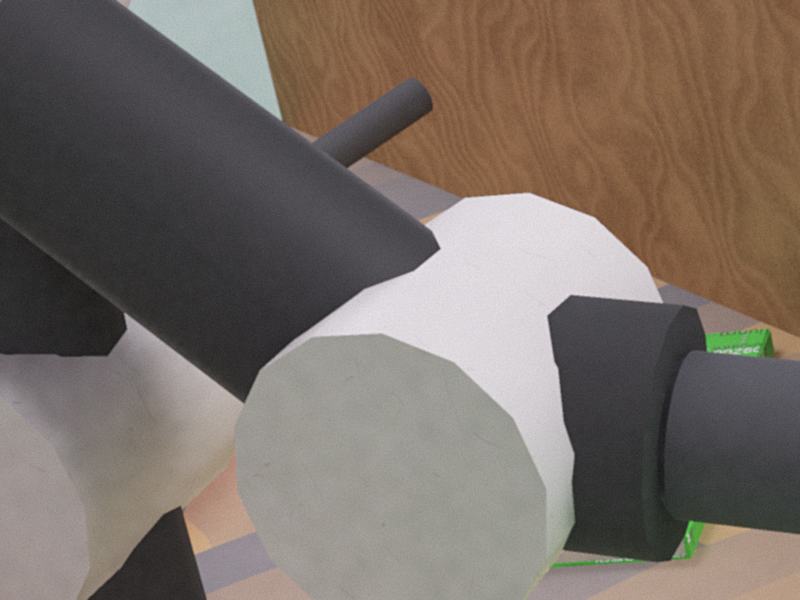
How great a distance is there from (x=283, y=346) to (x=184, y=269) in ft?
0.13

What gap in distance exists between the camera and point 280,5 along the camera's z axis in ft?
5.79

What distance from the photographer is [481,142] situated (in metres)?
1.53

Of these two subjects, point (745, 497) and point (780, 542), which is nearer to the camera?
point (745, 497)

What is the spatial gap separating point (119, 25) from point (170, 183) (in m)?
0.06

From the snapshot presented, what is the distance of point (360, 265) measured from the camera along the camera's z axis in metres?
0.79

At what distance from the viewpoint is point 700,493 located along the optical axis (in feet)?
2.52

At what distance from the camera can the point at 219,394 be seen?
92.8 centimetres

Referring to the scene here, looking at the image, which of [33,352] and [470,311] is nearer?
[470,311]

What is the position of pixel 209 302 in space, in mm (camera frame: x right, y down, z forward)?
(-59, 1, 801)

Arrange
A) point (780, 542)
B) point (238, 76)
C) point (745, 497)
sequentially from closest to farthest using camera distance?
point (745, 497), point (780, 542), point (238, 76)

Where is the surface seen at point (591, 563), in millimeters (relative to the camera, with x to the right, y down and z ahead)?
(80, 110, 1074)

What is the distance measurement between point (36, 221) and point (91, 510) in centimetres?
10.0

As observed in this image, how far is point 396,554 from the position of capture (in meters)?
0.78

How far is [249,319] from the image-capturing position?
31.36 inches

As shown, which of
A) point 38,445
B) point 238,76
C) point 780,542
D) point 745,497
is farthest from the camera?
point 238,76

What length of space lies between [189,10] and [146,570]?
2.54m

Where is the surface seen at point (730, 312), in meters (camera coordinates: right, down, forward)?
(0.168, 0.006, 1.307)

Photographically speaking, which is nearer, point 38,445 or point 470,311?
point 470,311

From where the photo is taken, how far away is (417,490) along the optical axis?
76.6 centimetres

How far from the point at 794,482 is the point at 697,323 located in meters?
0.07

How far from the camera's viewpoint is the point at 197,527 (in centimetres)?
120.2
